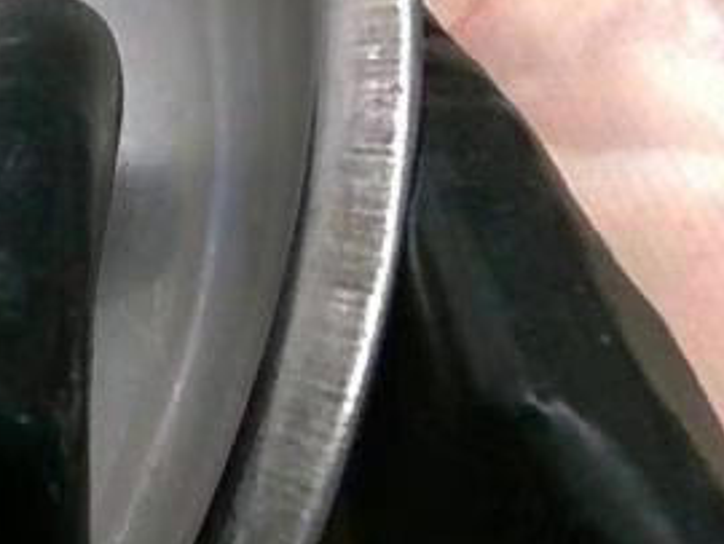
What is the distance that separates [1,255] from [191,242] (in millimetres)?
41

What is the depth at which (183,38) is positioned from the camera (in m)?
0.106

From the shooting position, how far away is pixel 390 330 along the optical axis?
63 mm

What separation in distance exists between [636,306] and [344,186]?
1.8 centimetres

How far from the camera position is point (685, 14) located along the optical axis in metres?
0.111

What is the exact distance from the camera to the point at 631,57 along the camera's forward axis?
0.111m

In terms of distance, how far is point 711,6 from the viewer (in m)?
0.111

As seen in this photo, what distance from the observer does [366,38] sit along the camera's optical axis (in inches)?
2.73

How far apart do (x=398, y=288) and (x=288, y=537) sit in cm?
1.5

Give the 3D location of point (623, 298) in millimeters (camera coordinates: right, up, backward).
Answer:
(14, -1, -64)

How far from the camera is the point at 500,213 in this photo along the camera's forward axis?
0.212 feet

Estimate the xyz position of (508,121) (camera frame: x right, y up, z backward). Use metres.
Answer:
(0.009, 0.010, -0.073)

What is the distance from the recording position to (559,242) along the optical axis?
0.064 metres

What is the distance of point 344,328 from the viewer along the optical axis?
2.43 inches

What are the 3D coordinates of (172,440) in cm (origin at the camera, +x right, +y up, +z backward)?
(-1.6, -1.4, -9.0)
